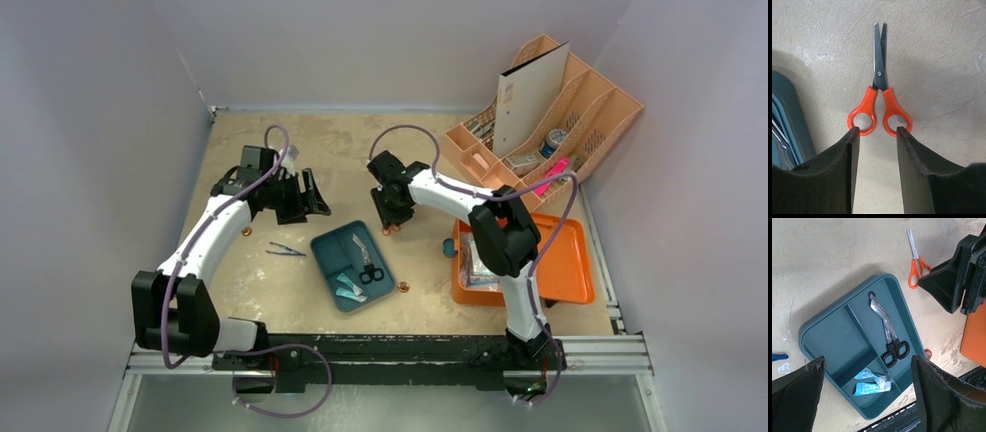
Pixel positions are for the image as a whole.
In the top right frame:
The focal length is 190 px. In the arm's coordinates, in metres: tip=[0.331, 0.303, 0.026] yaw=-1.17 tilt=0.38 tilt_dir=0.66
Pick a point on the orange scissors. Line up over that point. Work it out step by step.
Orange scissors: at (890, 101)
Where the gripper would land: (879, 121)
Gap right in the picture ≈ 0.009 m
Gap up in the picture ≈ 0.019 m
Picture right, in the arm's axes = (cos(yaw), sin(yaw)) = (cos(-1.17), sin(-1.17)) = (0.390, -0.921)
Picture up, in the arm's axes = (-sin(yaw), cos(yaw)) = (0.921, 0.390)
Move = gap right × picture right + gap up × picture up = 0.009 × (0.390, -0.921) + 0.019 × (0.921, 0.390) = (0.021, -0.001) m
Goal = tip + move = (0.331, 0.303) + (0.021, -0.001) = (0.352, 0.302) m
Distance to move = √(0.021² + (-0.001)²) = 0.021 m
Lined up already (within 0.02 m)? 0.021 ≥ 0.02, so no
